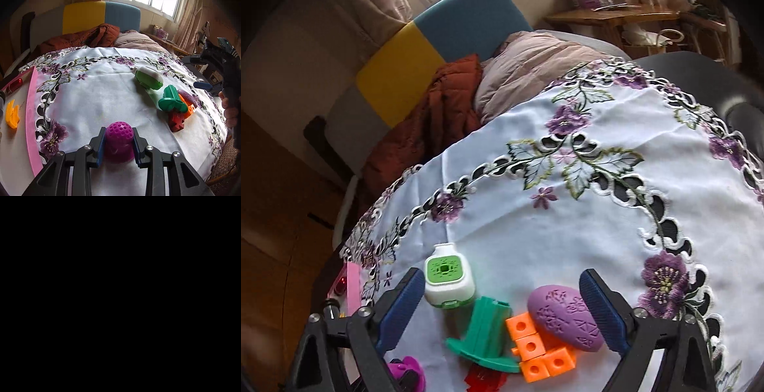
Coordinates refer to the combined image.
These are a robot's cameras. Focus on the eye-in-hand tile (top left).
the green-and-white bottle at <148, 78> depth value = 6.8 inches
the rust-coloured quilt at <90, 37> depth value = 18.0 inches
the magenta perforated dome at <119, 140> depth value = 3.7 inches
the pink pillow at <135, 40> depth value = 18.8 inches
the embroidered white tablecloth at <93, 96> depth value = 6.4 inches
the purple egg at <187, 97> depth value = 7.2 inches
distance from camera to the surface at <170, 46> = 27.0 inches
